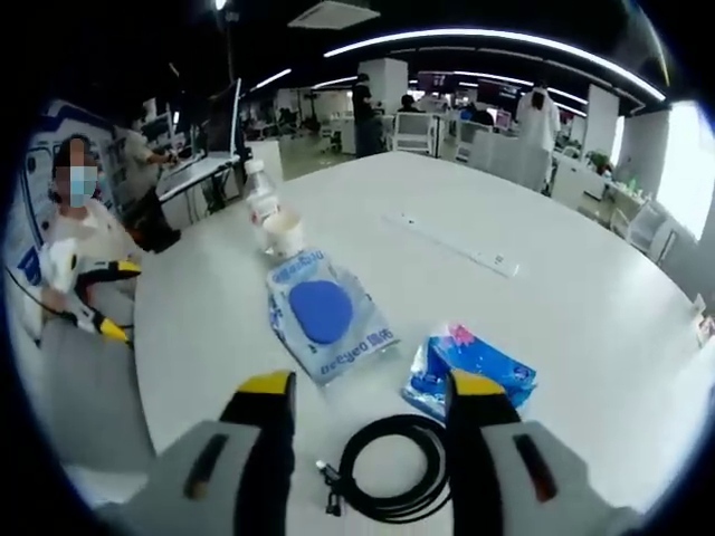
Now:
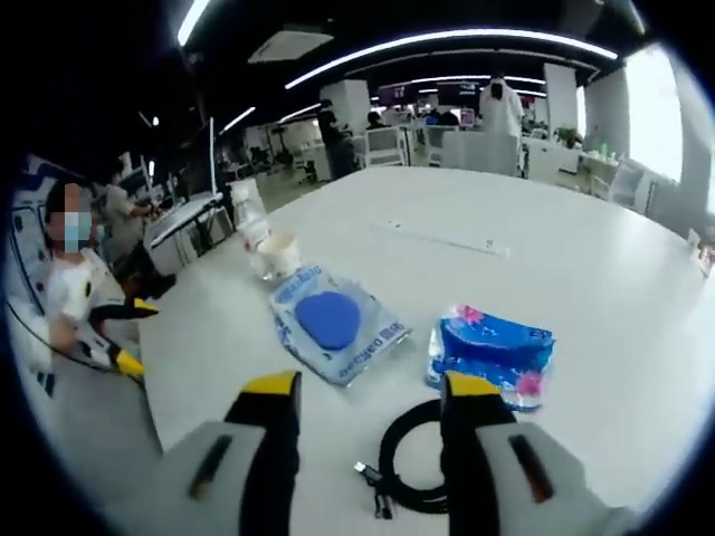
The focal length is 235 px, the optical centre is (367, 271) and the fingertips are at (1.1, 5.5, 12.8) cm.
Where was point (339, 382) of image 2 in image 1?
[319, 379]
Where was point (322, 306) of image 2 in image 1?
[317, 295]
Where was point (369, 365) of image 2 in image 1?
[350, 369]
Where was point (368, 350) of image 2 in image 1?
[352, 352]
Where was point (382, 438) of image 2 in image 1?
[348, 441]
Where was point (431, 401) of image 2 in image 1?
[403, 415]
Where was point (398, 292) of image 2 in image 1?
[396, 294]
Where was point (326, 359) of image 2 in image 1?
[311, 351]
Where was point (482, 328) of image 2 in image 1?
[468, 353]
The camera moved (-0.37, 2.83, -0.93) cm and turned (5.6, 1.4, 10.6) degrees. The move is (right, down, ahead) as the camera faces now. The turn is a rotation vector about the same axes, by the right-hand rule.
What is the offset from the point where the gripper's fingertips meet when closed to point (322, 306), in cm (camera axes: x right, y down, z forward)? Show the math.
In image 1: (317, 295)
Lens distortion: small
Corrected for the turn = (317, 295) rotated by (-5.6, -1.4, -10.6) degrees = (318, 328)
Parallax in y = 328 − 306 = 22 px
Pixels from centre = 328 − 271 = 57 px
Depth = (focal length × move down − pixels from centre × move ahead) / parallax = (235 × 2.83 − 57 × (-0.93)) / 22 = (665.05 − (-53.01)) / 22 = 718.06 / 22 = 32.6 cm
Right of the camera ≈ -6.4 cm
Down from the camera ≈ 5.0 cm
Offset = (right, down, depth) − fingertips = (-6.4, 5.0, 32.6) − (1.1, 5.5, 12.8) = (-7.5, -0.5, 19.8) cm
If I closed now, would that point be between the fingertips? no
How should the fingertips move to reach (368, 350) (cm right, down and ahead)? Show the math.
In image 1: (352, 352)
Lens distortion: small
Corrected for the turn = (352, 352) rotated by (-5.6, -1.4, -10.6) degrees = (364, 381)
Parallax in y = 381 − 350 = 31 px
Pixels from centre = 381 − 271 = 110 px
Depth = (focal length × move down − pixels from centre × move ahead) / parallax = (235 × 2.83 − 110 × (-0.93)) / 31 = (665.05 − (-102.3)) / 31 = 767.35 / 31 = 24.8 cm
Right of the camera ≈ 0.0 cm
Down from the camera ≈ 8.6 cm
Offset = (right, down, depth) − fingertips = (0.0, 8.6, 24.8) − (1.1, 5.5, 12.8) = (-1.1, 3.1, 12.0) cm
If I closed now, would that point be between the fingertips? no
